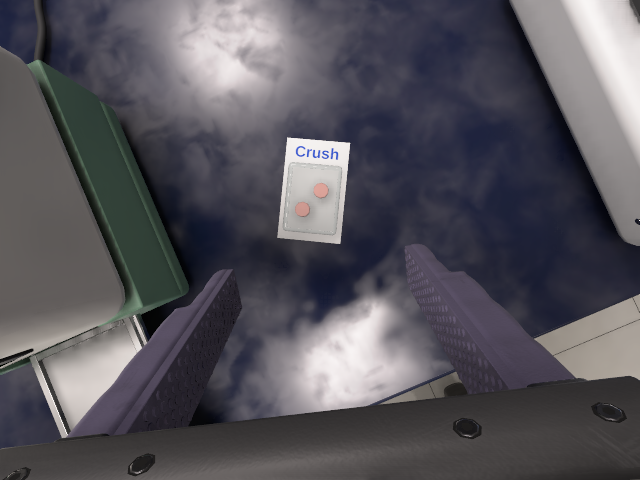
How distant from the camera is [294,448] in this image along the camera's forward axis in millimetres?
67

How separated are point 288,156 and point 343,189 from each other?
2.01 inches

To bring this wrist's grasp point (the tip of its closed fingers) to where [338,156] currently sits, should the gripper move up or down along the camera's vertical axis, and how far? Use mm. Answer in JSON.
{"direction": "up", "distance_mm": 86}

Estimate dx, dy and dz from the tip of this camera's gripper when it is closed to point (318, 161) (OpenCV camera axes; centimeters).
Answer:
(-0.2, -8.3, 9.0)

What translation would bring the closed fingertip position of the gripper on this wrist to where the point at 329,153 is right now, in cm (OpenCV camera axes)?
(0.7, -8.9, 9.0)

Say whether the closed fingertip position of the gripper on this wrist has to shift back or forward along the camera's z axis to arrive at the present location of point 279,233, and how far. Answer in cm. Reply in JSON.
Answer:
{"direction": "forward", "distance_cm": 9.1}

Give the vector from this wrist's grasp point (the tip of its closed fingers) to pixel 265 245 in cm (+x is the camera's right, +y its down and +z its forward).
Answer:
(-4.4, -1.6, 9.2)

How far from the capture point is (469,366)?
4.58 inches

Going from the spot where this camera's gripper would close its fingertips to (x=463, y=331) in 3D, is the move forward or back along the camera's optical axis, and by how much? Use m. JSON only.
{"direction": "back", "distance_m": 0.090}

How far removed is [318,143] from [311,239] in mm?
76

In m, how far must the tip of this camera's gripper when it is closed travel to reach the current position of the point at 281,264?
0.097

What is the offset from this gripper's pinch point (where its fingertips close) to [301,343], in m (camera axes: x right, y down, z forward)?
(-0.015, 0.061, 0.090)

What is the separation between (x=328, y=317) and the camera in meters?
0.296

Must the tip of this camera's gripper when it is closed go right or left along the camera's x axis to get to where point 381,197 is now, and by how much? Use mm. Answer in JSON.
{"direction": "right", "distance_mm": 48}

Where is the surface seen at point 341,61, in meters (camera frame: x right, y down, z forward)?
(0.017, -0.142, 0.299)

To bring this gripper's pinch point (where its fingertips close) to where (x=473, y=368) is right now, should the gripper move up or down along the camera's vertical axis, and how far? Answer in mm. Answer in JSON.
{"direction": "down", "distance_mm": 18}

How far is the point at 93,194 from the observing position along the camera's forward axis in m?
0.219

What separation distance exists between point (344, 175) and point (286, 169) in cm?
4.6

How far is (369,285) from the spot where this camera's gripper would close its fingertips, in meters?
0.097

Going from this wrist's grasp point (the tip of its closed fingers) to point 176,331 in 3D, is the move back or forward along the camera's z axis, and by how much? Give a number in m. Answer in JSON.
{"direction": "back", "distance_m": 0.067}
